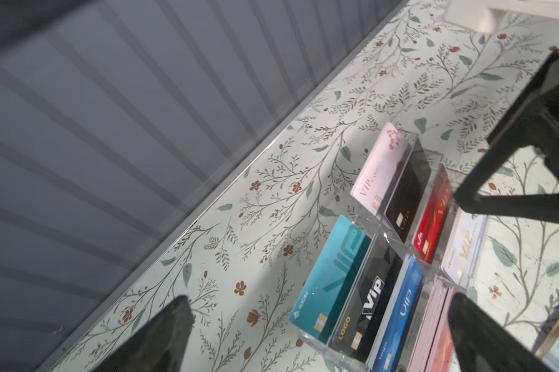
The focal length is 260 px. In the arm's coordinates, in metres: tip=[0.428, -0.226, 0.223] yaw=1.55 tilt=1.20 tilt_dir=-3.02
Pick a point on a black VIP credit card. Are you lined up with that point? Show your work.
Black VIP credit card: pixel (357, 328)
Spot straight below the gripper: (376, 354)
Gap right in the picture ≈ -0.012 m
Gap up in the picture ≈ 0.017 m
Picture right, in the arm's axes = (cos(yaw), sin(yaw)) = (cos(1.55), sin(1.55)) = (0.021, 1.000)
Picture up, in the arm's axes = (-sin(yaw), cos(yaw)) = (-1.000, 0.021)
Move = gap right * picture right + gap up * picture up = -0.012 * (0.021, 1.000) + 0.017 * (-1.000, 0.021) = (-0.017, -0.012) m
Target = tip + move = (0.428, -0.226) + (-0.017, -0.012) = (0.411, -0.238) m
Distance to move = sqrt((-0.017)^2 + (-0.012)^2) = 0.021 m
Lined up (within 0.02 m)? 0.021 >= 0.02, so no
